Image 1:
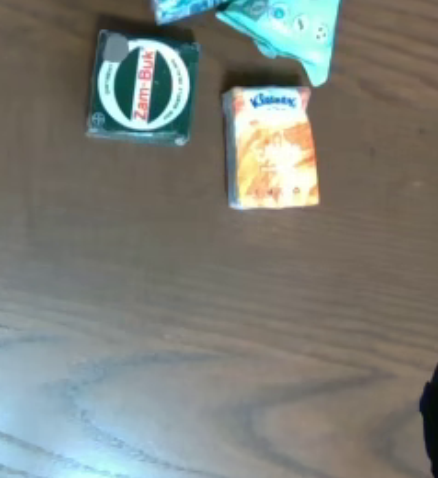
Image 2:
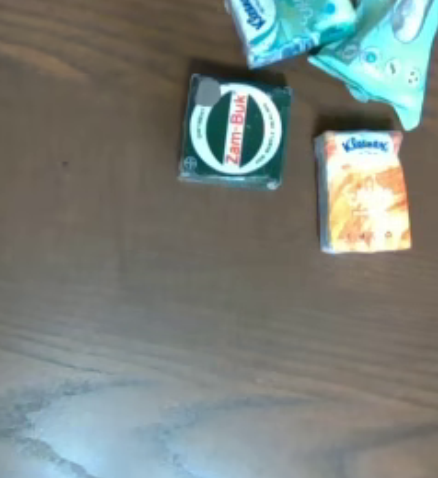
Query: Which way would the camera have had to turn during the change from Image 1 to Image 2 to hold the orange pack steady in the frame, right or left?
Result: right
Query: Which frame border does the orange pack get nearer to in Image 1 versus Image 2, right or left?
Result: left
